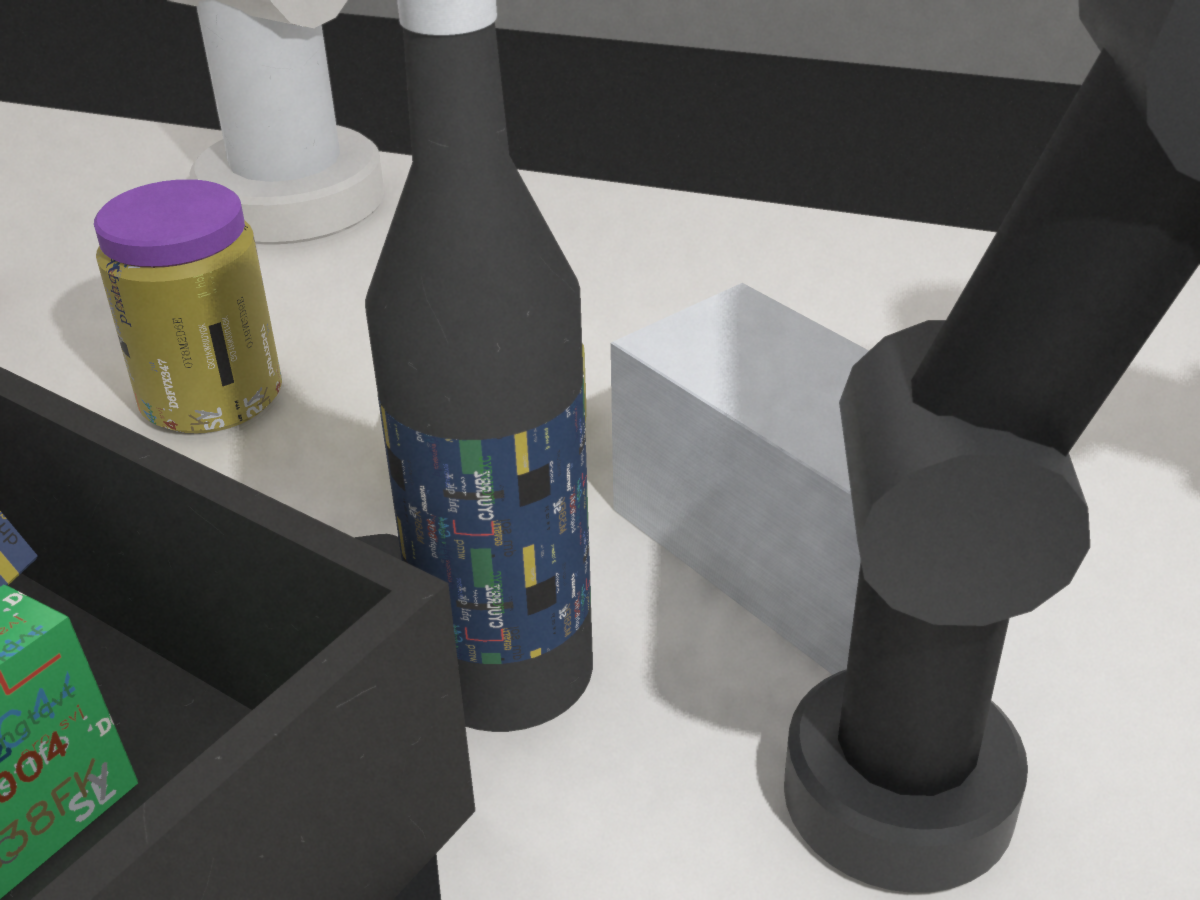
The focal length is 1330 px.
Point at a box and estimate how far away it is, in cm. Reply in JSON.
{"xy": [744, 459], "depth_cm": 55.9}
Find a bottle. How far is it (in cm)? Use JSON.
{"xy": [484, 384], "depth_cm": 44.8}
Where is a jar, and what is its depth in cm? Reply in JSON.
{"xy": [188, 304], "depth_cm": 67.2}
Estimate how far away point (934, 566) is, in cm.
39.8
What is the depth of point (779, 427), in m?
0.549
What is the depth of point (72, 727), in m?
0.491
